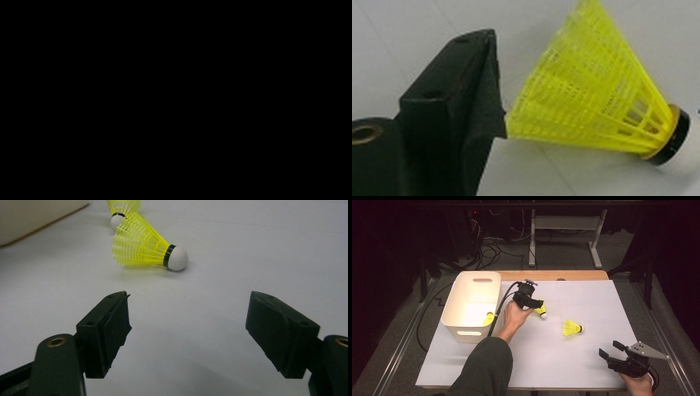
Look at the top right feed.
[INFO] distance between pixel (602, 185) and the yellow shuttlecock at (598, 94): 5.4 cm
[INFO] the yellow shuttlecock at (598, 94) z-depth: 13.5 cm
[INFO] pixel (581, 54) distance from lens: 12.9 cm
